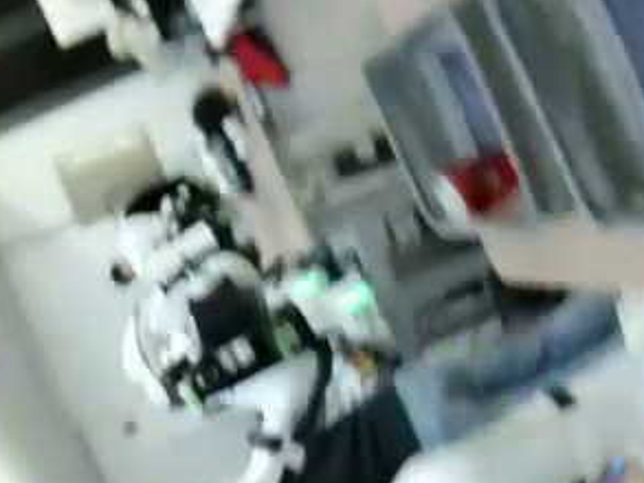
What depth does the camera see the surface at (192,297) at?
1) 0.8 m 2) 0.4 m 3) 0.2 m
1

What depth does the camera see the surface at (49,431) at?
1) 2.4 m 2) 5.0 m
2

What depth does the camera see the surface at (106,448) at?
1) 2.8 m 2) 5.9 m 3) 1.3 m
2

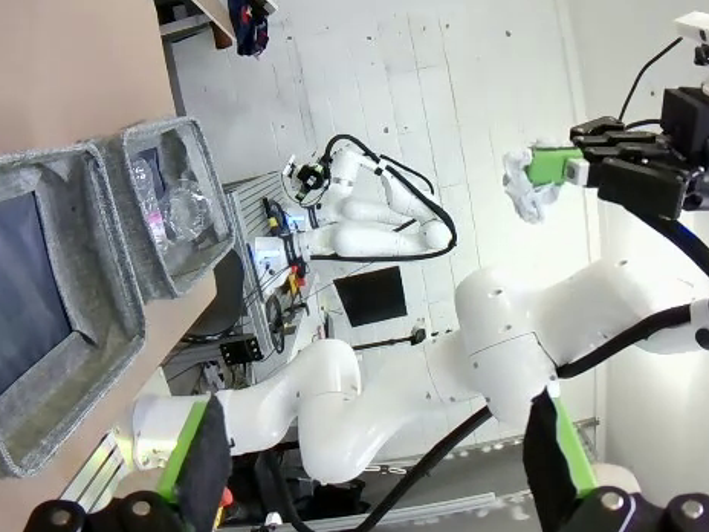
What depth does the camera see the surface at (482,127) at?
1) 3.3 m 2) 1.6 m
1

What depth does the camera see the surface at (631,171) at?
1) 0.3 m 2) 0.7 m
1

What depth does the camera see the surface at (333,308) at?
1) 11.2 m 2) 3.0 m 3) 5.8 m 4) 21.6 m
2

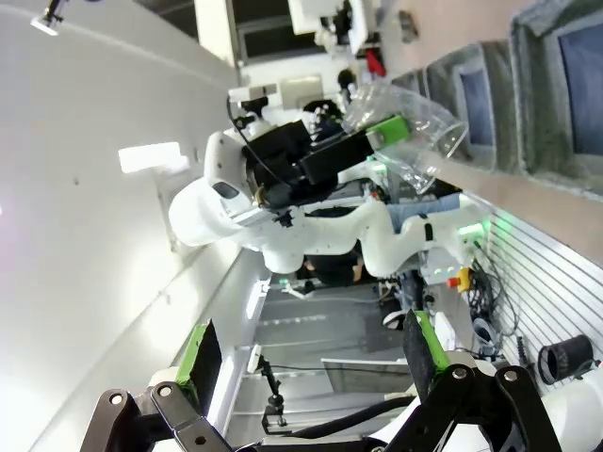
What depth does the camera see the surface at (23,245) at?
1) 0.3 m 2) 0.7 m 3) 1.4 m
3

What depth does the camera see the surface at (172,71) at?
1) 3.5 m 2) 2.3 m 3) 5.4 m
1

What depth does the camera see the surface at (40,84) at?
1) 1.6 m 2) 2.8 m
1

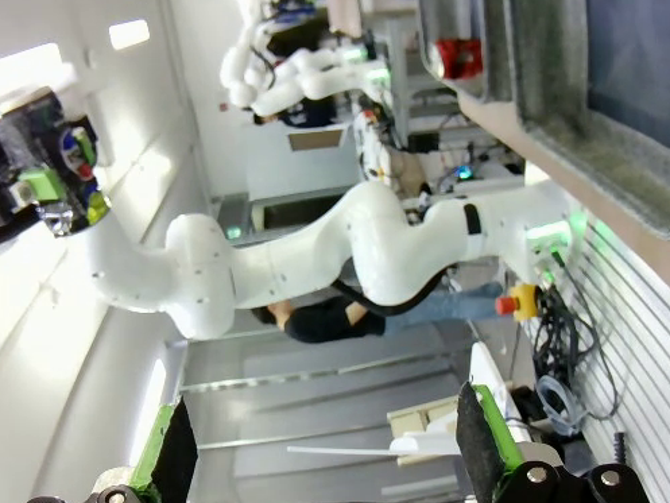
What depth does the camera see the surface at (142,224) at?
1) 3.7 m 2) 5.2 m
1

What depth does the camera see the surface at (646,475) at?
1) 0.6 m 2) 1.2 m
1

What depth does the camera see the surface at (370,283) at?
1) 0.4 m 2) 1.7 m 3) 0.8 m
3

